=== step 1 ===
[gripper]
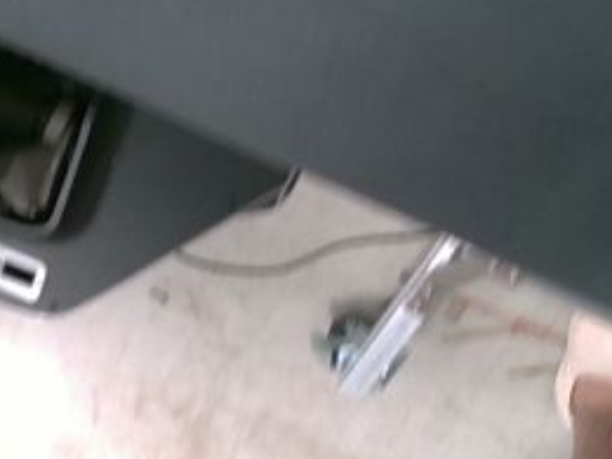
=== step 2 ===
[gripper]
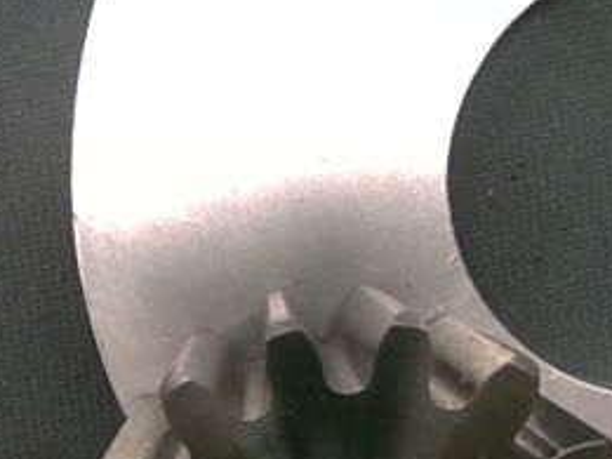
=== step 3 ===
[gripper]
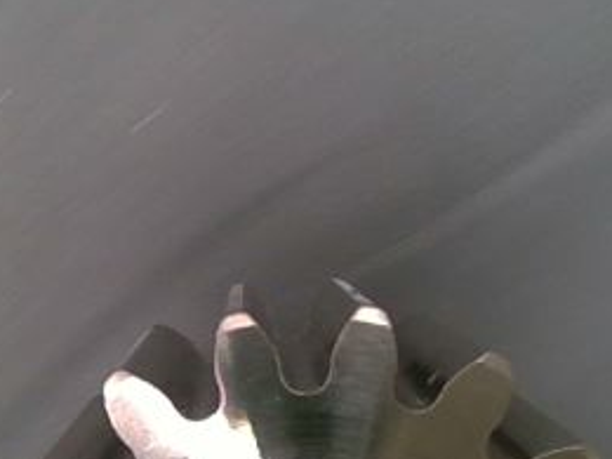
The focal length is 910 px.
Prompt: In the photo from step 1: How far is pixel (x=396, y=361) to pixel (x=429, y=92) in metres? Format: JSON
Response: {"result_m": 1.07}

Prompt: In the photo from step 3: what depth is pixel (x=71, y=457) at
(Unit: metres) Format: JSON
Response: {"result_m": 0.07}

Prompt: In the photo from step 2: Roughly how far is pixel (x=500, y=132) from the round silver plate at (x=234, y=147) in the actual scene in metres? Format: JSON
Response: {"result_m": 0.03}

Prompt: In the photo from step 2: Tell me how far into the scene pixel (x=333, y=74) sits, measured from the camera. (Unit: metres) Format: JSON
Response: {"result_m": 0.10}

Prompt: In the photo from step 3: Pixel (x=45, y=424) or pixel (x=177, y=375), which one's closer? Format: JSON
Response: {"result": "pixel (x=177, y=375)"}

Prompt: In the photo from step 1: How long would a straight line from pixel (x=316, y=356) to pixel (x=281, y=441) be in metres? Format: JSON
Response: {"result_m": 0.19}

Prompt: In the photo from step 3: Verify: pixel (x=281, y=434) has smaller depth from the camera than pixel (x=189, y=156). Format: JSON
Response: {"result": true}

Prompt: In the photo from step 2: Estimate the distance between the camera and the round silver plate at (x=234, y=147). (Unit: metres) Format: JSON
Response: {"result_m": 0.10}

